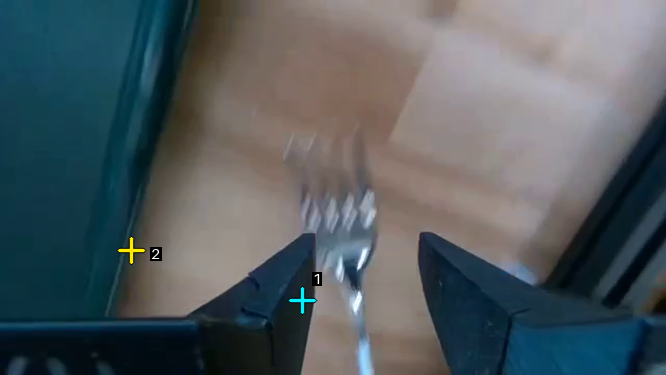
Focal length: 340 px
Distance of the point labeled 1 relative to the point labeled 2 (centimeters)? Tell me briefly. About 8.2 cm apart.
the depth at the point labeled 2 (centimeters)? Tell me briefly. 12.7 cm.
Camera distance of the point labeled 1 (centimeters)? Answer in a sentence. It's 8.2 cm away.
